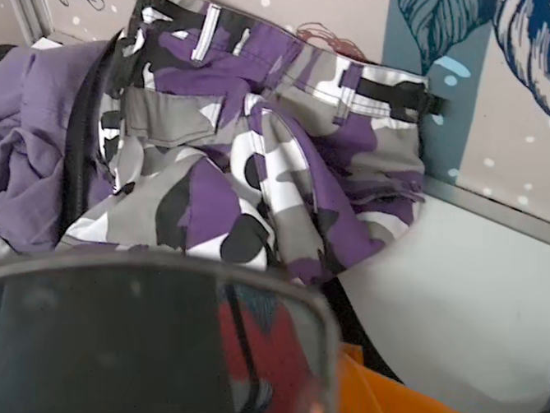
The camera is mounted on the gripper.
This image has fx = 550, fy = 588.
From where this photo was taken, how far away is the surface at (x=464, y=113), in millimeters? Reply in plain English.
The surface at (x=464, y=113) sits 584 mm from the camera.
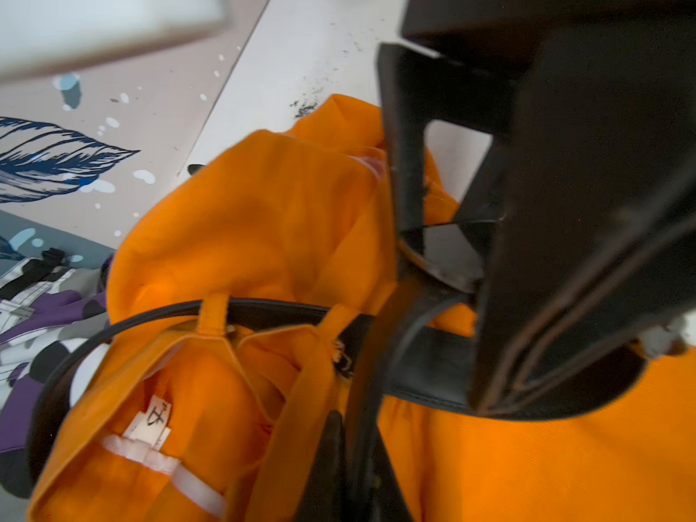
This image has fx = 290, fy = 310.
From where this photo was taken, how far away is the surface at (x=19, y=326), in millimeters? Reply in plain English.
The surface at (x=19, y=326) sits 279 mm from the camera.
